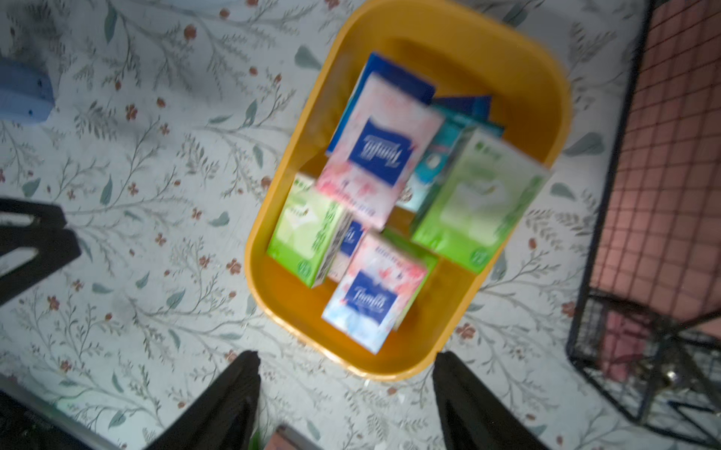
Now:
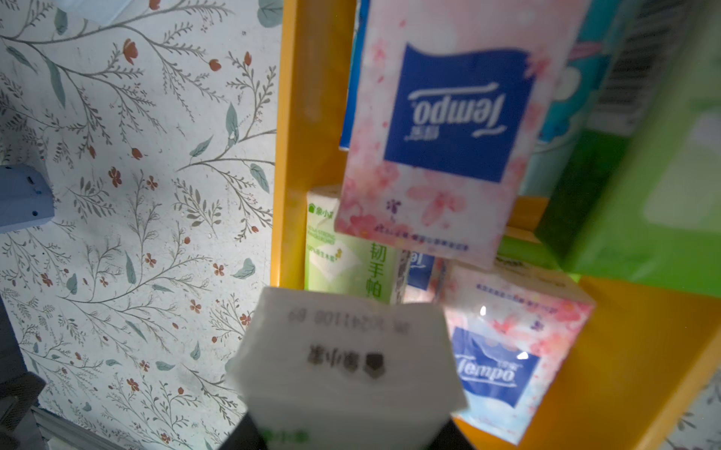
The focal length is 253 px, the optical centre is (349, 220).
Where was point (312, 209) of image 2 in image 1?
[297, 183]
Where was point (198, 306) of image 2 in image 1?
[164, 240]
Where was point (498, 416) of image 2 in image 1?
[370, 331]
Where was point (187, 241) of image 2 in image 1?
[177, 183]
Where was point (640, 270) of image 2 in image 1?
[438, 244]
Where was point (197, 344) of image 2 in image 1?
[147, 274]
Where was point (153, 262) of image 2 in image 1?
[135, 191]
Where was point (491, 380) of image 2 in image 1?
[370, 307]
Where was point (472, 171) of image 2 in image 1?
[382, 178]
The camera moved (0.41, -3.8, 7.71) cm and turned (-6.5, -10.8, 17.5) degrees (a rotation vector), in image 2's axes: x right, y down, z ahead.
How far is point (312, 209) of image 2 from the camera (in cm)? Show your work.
Match in image 1: (297, 183)
Lens distortion: small
With the camera's turn undone = (297, 183) rotated by (6.5, 10.8, -17.5) degrees = (331, 165)
Parallax in y = 165 - 209 = -44 px
Pixels from centre = 165 - 220 = -55 px
Depth = (focal length * move down - pixels from centre * move ahead) / parallax = (253 * (-3.8) - (-55) * 7.71) / (-44) = (-961.4 - (-424.05)) / (-44) = -537.35 / (-44) = 12.2 cm
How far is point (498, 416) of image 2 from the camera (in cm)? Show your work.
Match in image 1: (370, 331)
Lens distortion: small, but non-square pixels can throw off triangulation
Estimated depth: about 11.1 cm
